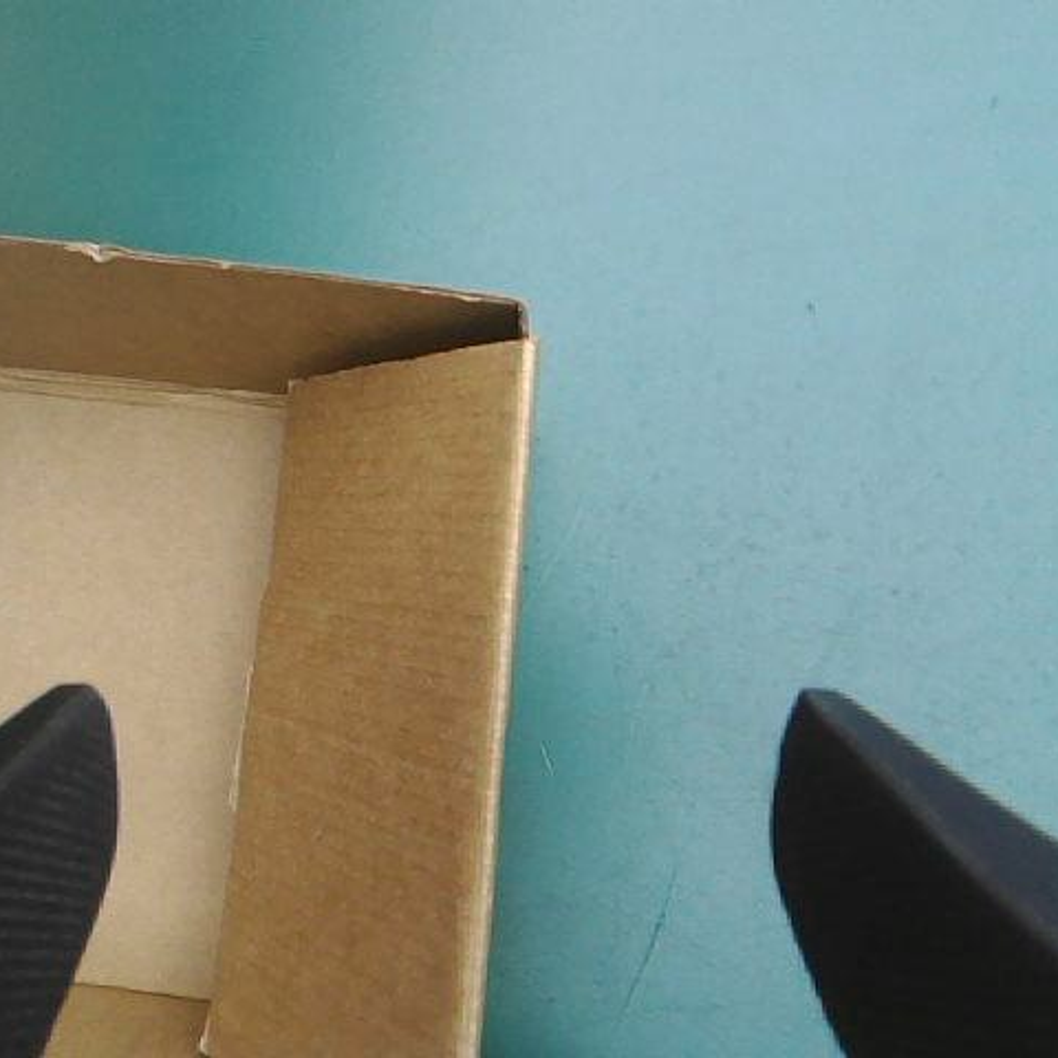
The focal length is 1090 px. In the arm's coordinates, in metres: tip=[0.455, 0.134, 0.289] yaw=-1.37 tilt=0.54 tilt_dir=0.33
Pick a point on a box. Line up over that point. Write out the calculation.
Box: pixel (210, 490)
Going straight down, the gripper lands at: (472, 722)
Gap right in the image ≈ -0.086 m
Gap up in the image ≈ 0.063 m
Image right, in the arm's axes = (cos(yaw), sin(yaw)) = (cos(-1.37), sin(-1.37)) = (0.199, -0.980)
Image up, in the arm's axes = (-sin(yaw), cos(yaw)) = (0.980, 0.199)
Move = gap right × image right + gap up × image up = -0.086 × (0.199, -0.980) + 0.063 × (0.980, 0.199) = (0.045, 0.097) m
Goal = tip + move = (0.455, 0.134) + (0.045, 0.097) = (0.500, 0.231) m
Length of the move = √(0.045² + 0.097²) = 0.107 m
Lined up to begin with (within 0.02 m)? 0.107 ≥ 0.02, so no
